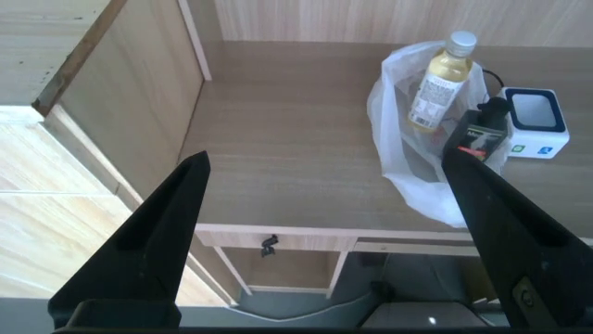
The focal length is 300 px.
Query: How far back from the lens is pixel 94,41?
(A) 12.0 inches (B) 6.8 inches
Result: A
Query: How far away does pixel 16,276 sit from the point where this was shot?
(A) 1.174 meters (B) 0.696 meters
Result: B
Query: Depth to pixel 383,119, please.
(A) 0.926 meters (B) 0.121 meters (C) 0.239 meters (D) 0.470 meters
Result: D
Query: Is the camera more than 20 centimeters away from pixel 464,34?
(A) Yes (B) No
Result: A
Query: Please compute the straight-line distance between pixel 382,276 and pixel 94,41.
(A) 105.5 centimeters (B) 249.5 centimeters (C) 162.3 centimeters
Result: A
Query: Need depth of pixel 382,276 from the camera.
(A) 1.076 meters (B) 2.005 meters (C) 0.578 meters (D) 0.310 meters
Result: A
